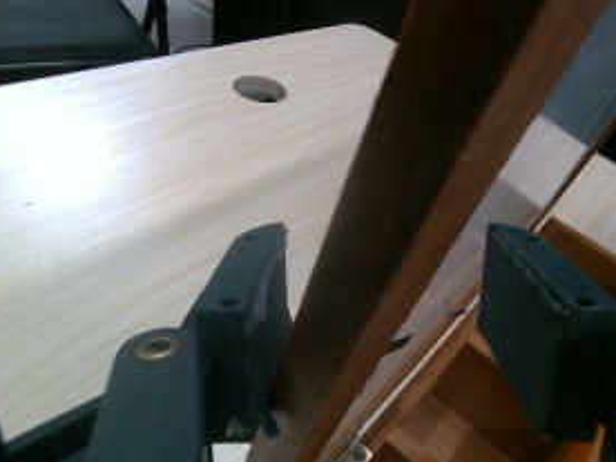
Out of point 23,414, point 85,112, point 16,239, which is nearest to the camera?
point 23,414

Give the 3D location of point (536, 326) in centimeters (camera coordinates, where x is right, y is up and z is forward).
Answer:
(3.6, -1.5, 7.3)

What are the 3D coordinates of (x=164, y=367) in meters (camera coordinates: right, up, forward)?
(-0.019, -0.018, 0.065)

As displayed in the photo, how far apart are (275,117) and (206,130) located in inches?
2.53

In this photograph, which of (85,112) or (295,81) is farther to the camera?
(295,81)

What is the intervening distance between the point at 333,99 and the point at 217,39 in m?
1.262

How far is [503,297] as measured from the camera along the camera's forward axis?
8.5 cm

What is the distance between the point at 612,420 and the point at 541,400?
0.034 feet

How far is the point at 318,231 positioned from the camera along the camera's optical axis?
0.324 m

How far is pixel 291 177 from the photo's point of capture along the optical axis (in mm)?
362

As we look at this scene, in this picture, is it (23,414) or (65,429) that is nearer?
(65,429)

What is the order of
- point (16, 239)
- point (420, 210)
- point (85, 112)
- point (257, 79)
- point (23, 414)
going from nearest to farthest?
point (420, 210)
point (23, 414)
point (16, 239)
point (85, 112)
point (257, 79)

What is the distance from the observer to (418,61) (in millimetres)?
45

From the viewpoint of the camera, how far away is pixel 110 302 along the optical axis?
255mm

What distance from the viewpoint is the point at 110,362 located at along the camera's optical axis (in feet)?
0.760

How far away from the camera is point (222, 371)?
7.6 cm

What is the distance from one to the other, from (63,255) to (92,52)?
0.783m

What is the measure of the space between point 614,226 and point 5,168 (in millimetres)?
462

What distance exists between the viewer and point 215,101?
42.0cm

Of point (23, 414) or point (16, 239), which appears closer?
point (23, 414)

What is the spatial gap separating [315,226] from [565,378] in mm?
262

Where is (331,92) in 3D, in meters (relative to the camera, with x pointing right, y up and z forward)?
(0.024, 0.135, 0.474)

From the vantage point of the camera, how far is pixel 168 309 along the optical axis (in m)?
0.259
